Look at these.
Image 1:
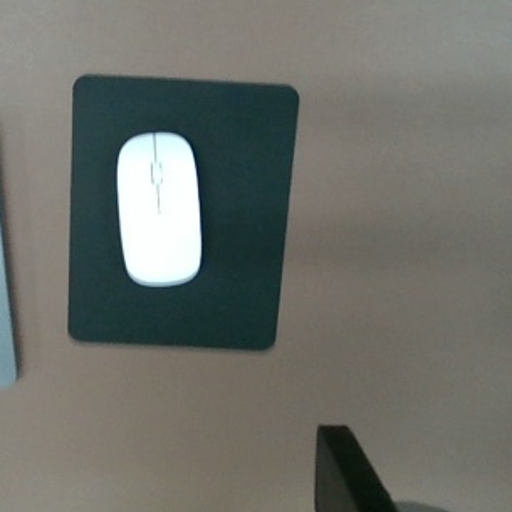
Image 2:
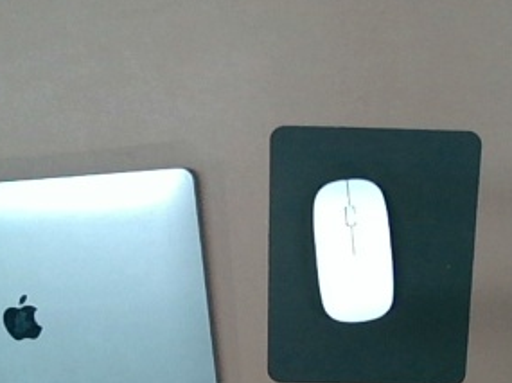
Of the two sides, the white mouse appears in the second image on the right.
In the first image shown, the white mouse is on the left.
